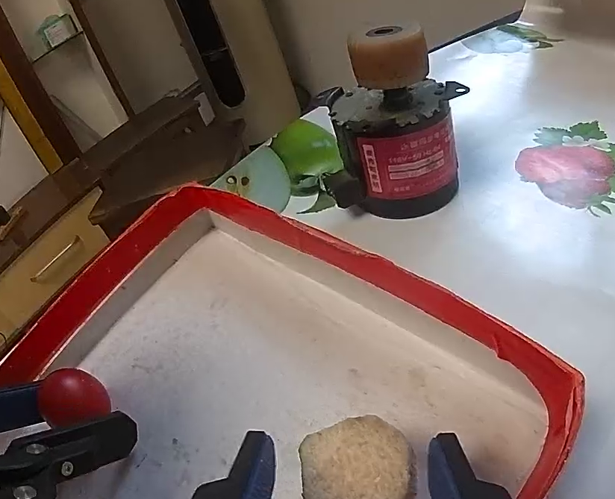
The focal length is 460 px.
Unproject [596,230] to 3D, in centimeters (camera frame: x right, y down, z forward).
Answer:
(13.3, -1.4, 18.4)

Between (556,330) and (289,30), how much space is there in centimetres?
201.7

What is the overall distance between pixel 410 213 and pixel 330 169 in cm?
6.3

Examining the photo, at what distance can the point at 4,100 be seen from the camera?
4.860 ft

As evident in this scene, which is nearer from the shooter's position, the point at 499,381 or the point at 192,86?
the point at 499,381

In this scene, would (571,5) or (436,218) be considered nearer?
(436,218)

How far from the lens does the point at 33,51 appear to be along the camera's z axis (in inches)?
59.31

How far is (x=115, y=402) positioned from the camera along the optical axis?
0.184 m

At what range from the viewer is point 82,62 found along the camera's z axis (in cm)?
164.3

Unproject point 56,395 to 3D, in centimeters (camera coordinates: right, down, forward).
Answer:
(-10.3, 5.4, 15.9)

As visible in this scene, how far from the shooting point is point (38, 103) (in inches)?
61.46

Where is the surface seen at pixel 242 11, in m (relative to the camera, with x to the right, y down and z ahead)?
(-0.268, -0.941, 1.623)

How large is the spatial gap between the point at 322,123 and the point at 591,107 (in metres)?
0.182

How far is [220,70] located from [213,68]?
0.105ft

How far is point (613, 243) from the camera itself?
0.576 ft

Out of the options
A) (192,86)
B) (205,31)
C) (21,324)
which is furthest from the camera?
(192,86)

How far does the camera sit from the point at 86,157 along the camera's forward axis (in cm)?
136.1

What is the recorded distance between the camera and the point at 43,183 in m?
1.744

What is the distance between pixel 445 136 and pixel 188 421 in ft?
0.551

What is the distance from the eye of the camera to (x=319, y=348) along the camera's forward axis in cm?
17.3

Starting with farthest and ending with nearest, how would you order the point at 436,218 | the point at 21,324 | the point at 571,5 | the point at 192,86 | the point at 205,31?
the point at 192,86 > the point at 205,31 > the point at 21,324 > the point at 571,5 > the point at 436,218

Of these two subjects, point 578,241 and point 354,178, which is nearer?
point 578,241

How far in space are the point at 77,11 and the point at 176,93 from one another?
64.7cm
